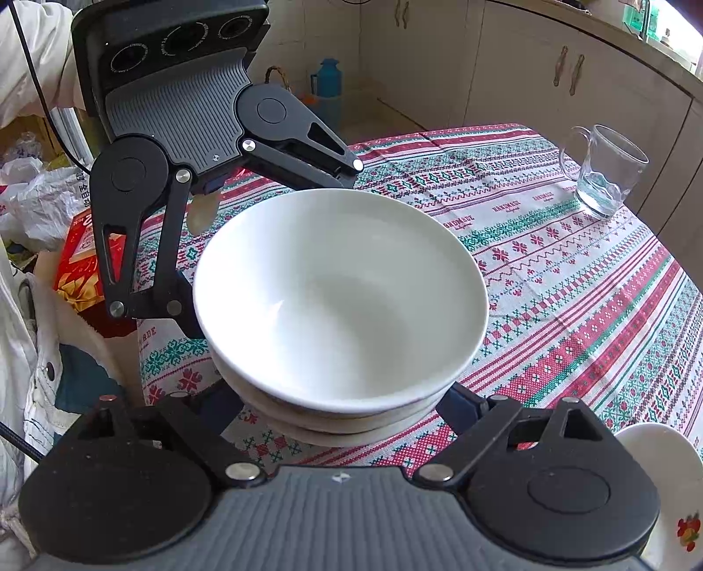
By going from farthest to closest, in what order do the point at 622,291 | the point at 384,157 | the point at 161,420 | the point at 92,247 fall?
the point at 92,247 > the point at 384,157 > the point at 622,291 > the point at 161,420

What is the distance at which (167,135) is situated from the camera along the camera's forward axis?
0.132 metres

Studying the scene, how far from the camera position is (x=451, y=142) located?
0.374 metres

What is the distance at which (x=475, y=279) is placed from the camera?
0.120 m

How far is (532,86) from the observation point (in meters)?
0.734

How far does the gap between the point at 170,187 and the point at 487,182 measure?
1.038 ft

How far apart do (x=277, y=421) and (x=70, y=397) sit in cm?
27.3

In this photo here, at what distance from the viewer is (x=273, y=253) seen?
13.7cm

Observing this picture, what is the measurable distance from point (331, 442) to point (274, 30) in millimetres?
1786

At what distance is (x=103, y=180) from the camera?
0.383 ft

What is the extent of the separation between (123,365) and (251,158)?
282 millimetres

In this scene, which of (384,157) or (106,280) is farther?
(384,157)

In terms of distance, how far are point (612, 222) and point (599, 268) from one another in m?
0.118

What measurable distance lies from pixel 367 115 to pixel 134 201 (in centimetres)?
169.6

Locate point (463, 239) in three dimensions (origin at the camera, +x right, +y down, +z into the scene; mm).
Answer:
(107, -54, 266)

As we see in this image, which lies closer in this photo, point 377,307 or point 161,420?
point 161,420

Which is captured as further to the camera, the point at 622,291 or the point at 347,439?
the point at 622,291

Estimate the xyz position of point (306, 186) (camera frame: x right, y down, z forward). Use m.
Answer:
(-0.019, -0.065, 0.178)

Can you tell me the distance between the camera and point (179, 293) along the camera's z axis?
0.137m

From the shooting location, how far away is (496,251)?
0.257m

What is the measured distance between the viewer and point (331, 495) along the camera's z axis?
0.050 meters

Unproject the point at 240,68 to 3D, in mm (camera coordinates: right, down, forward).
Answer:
(-57, -134, 147)

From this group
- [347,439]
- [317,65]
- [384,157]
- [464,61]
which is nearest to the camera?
[347,439]
